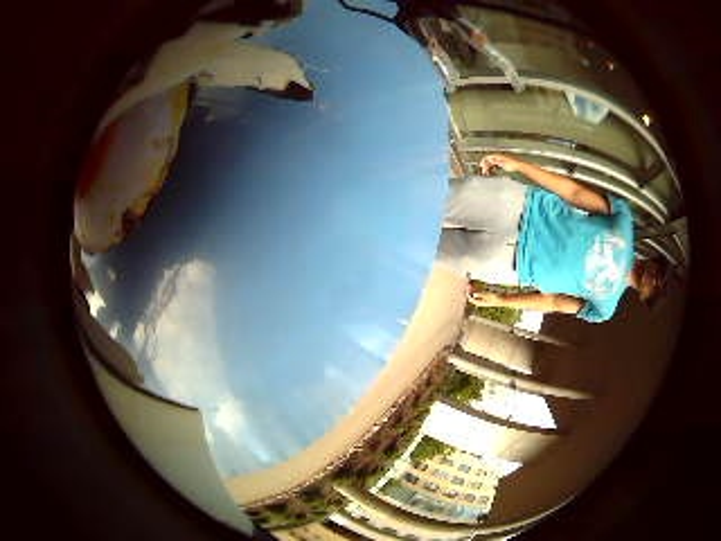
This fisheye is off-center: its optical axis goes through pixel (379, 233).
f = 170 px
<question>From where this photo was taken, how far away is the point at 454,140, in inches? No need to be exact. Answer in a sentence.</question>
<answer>The camera sees the point at 454,140 at a depth of 80 inches.</answer>
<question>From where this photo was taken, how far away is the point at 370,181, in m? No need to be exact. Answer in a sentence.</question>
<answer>The point at 370,181 is at a depth of 0.19 meters.</answer>
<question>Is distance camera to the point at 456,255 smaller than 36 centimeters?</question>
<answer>No</answer>
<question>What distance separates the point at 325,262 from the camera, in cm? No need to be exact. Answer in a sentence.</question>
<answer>The point at 325,262 is at a depth of 17 centimeters.</answer>
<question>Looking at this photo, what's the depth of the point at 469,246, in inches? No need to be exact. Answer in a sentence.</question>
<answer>Measured from the camera, the point at 469,246 is 23 inches away.</answer>
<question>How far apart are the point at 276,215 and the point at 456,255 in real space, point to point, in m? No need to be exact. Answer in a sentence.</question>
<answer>The distance from the point at 276,215 to the point at 456,255 is 0.63 meters.</answer>
